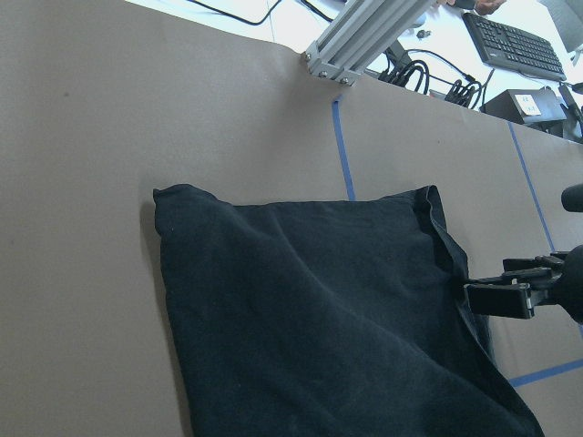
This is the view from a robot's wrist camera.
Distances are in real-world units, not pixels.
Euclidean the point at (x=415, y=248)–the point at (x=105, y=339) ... 33.1 centimeters
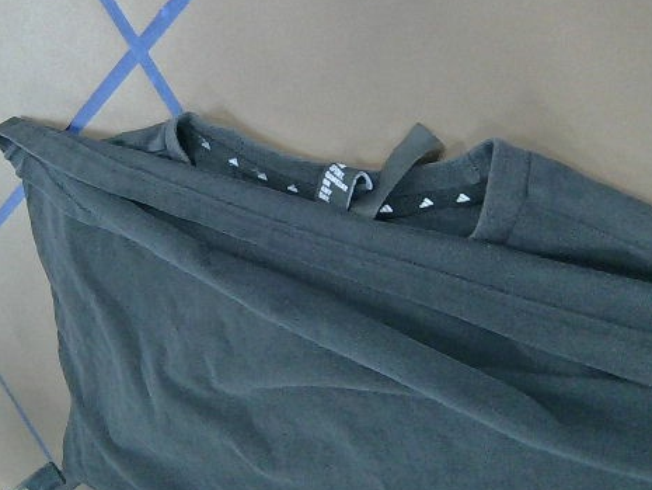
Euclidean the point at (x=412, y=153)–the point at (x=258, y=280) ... 11.6 centimeters
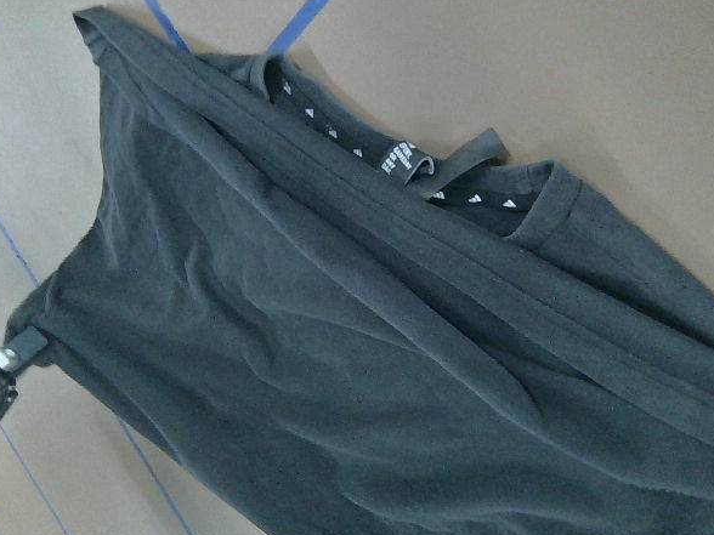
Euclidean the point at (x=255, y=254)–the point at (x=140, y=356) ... 15.5 centimeters
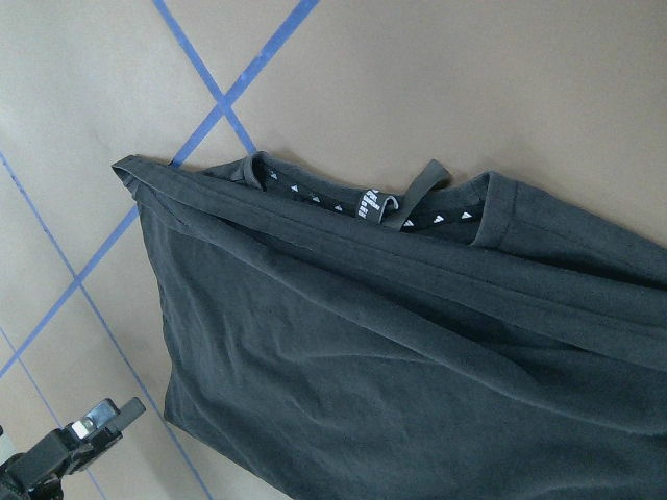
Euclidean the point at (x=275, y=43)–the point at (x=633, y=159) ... 23.1 centimeters
